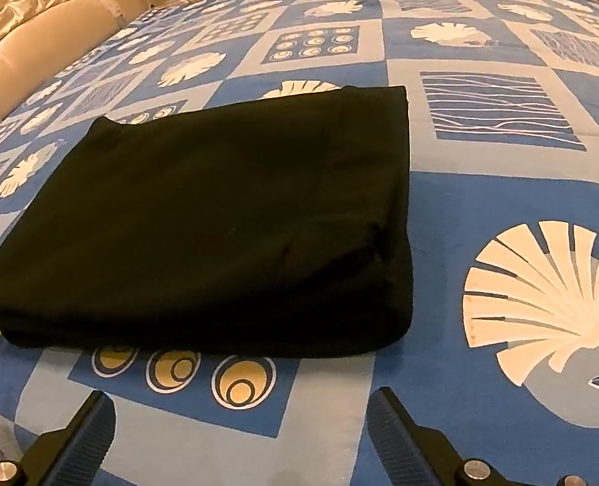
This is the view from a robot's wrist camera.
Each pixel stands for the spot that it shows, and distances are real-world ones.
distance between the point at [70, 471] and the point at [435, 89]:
0.43 metres
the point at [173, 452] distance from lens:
0.16 metres
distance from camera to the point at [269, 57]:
0.54 metres
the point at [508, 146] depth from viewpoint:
0.28 metres
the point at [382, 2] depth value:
0.71 metres
